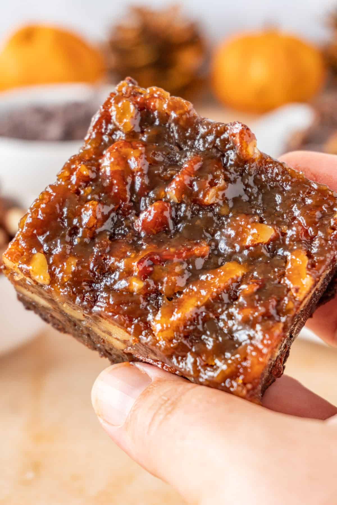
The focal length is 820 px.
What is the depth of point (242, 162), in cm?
26.2
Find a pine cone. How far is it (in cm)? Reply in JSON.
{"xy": [156, 50], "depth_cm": 52.8}
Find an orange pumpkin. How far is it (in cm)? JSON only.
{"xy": [266, 71], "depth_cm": 51.2}
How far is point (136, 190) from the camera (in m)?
0.261
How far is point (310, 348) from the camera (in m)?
0.355
